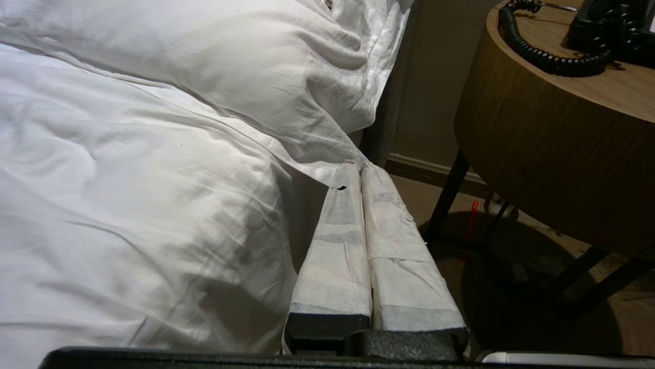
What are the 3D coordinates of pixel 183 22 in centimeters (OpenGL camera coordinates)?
(-13.2, 15.3, -30.2)

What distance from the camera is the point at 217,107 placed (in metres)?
0.315

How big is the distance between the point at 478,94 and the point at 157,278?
16.51 inches

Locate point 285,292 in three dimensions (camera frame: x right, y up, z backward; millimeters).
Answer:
(-46, -110, -357)

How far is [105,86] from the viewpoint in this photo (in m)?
0.322

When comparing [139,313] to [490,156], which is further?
[490,156]

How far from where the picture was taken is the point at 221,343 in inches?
10.01

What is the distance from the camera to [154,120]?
0.295 meters

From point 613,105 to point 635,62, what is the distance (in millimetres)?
118

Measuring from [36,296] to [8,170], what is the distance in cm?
12.2

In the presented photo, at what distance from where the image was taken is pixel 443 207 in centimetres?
76.7

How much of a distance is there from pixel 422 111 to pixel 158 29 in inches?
29.67

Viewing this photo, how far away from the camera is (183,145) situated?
0.274 meters

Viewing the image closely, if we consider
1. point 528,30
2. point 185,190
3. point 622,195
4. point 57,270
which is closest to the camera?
point 57,270

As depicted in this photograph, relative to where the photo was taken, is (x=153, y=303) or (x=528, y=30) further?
(x=528, y=30)

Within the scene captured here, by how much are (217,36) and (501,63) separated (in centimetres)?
30.9

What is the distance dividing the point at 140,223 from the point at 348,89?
0.241 m

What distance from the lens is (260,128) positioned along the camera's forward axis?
313 millimetres

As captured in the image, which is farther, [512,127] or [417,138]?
[417,138]

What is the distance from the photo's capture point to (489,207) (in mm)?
960

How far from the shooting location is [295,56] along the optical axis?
0.997ft

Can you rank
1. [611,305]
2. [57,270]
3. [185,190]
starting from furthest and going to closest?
[611,305]
[185,190]
[57,270]

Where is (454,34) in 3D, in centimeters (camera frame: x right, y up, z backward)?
(27.9, 34.7, -73.2)
